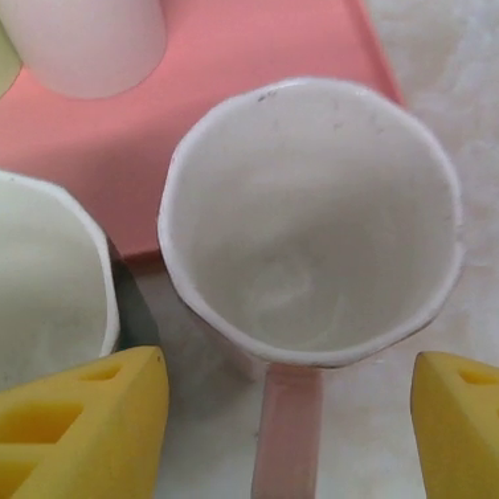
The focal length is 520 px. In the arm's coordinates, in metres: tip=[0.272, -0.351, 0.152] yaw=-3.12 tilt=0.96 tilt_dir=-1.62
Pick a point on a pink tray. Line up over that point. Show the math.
Pink tray: pixel (264, 9)
Where the gripper would land: (275, 400)
Gap right in the picture ≈ -0.004 m
Gap up in the picture ≈ 0.233 m
Picture right, in the arm's axes = (cos(yaw), sin(yaw)) = (cos(-3.12), sin(-3.12)) = (-1.000, -0.022)
Picture up, in the arm's axes = (-sin(yaw), cos(yaw)) = (0.022, -1.000)
Move = gap right × picture right + gap up × picture up = -0.004 × (-1.000, -0.022) + 0.233 × (0.022, -1.000) = (0.009, -0.233) m
Target = tip + move = (0.272, -0.351) + (0.009, -0.233) = (0.281, -0.584) m
Distance to move = √(0.009² + (-0.233)²) = 0.233 m
Lined up before moving (within 0.02 m)? 0.233 ≥ 0.02, so no
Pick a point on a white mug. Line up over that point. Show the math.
White mug: pixel (305, 211)
Where the gripper would land: (275, 400)
Gap right in the picture ≈ 0.013 m
Gap up in the picture ≈ 0.072 m
Picture right, in the arm's axes = (cos(yaw), sin(yaw)) = (cos(-3.12), sin(-3.12)) = (-1.000, -0.022)
Picture up, in the arm's axes = (-sin(yaw), cos(yaw)) = (0.022, -1.000)
Move = gap right × picture right + gap up × picture up = 0.013 × (-1.000, -0.022) + 0.072 × (0.022, -1.000) = (-0.011, -0.072) m
Target = tip + move = (0.272, -0.351) + (-0.011, -0.072) = (0.261, -0.423) m
Distance to move = √((-0.011)² + (-0.072)²) = 0.073 m
Lined up before moving (within 0.02 m)? 0.073 ≥ 0.02, so no
